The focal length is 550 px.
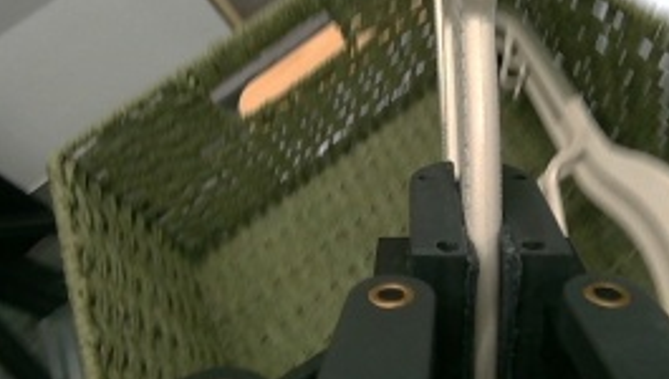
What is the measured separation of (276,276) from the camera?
34.8 centimetres

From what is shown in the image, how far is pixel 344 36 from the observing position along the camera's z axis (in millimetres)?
326

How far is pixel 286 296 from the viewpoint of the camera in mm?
337

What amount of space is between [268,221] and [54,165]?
5.03 inches

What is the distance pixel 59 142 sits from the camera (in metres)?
1.425

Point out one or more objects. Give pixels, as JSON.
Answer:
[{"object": "cream hanger", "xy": [480, 112]}]

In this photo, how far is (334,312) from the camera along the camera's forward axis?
31.9 centimetres

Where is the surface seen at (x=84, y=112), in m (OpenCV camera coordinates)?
(-0.596, -0.188, 1.407)

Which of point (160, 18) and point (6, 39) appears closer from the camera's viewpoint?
point (6, 39)

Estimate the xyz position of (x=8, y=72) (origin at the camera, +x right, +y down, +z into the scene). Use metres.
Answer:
(-0.695, -0.256, 1.275)

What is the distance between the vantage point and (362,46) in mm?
335

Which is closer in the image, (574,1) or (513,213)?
(513,213)

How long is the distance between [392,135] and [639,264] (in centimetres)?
17.4

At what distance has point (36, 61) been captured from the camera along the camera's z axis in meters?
1.286

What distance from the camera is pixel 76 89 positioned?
1.364m

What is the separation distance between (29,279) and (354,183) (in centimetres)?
108.3

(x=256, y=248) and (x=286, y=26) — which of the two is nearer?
(x=286, y=26)
